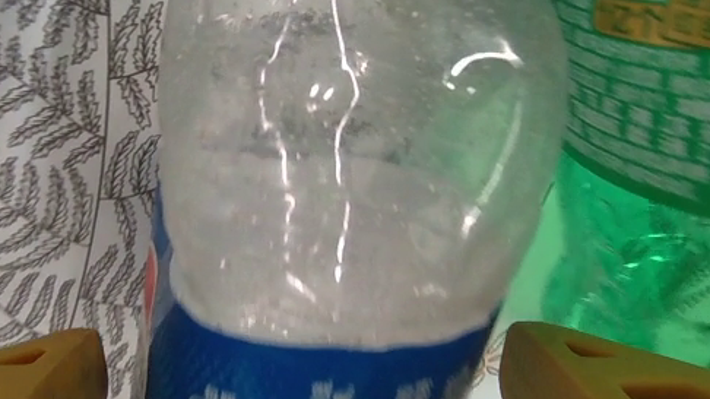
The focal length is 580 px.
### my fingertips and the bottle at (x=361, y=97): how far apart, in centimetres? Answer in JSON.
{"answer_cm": 4.7}

